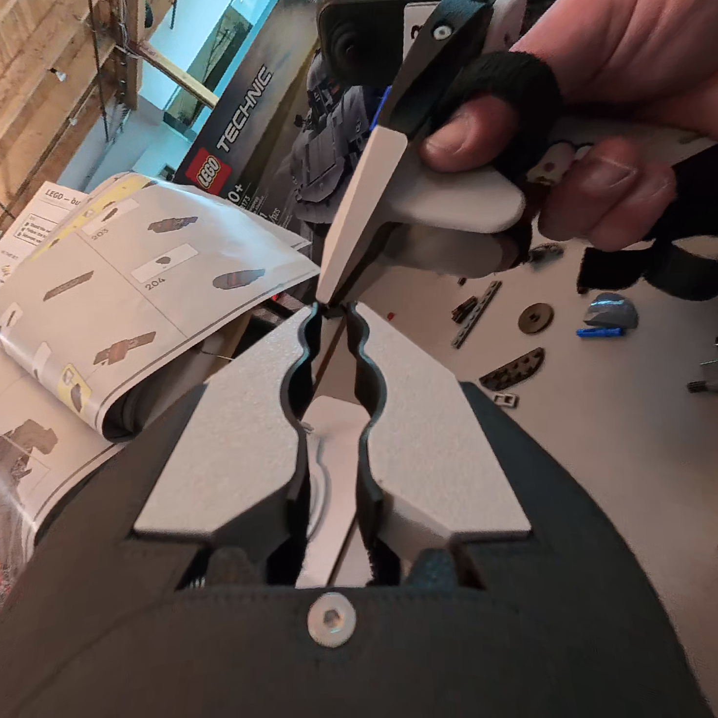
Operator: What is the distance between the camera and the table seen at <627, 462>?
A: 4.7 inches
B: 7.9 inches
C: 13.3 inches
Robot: B: 7.9 inches
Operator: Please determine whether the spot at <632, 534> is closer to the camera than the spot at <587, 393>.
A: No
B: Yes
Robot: B: Yes
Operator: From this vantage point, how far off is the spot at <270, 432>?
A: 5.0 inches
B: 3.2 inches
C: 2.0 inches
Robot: B: 3.2 inches
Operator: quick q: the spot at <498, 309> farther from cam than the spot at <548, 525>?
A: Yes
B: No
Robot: A: Yes
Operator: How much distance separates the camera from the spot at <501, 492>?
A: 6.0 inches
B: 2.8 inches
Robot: B: 2.8 inches
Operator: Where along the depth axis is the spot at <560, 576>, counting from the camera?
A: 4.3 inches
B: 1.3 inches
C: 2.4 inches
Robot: C: 2.4 inches
